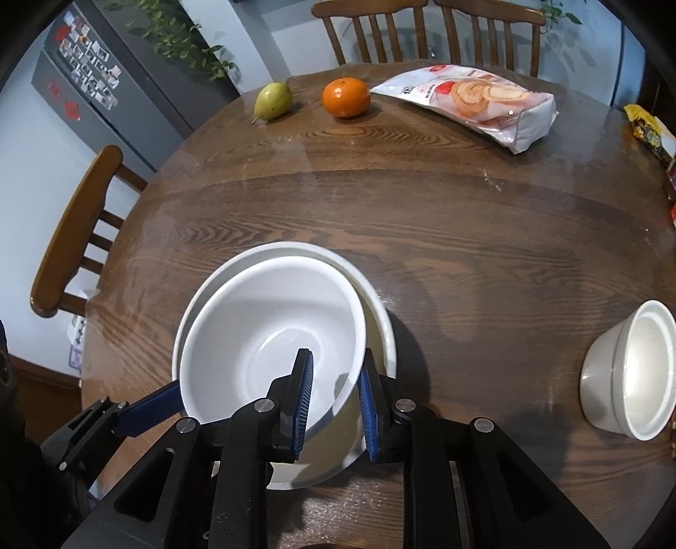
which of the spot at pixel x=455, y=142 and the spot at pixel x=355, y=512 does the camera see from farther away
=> the spot at pixel x=455, y=142
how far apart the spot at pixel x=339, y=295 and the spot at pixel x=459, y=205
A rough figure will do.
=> roughly 139 mm
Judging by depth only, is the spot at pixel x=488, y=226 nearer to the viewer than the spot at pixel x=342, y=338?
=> no
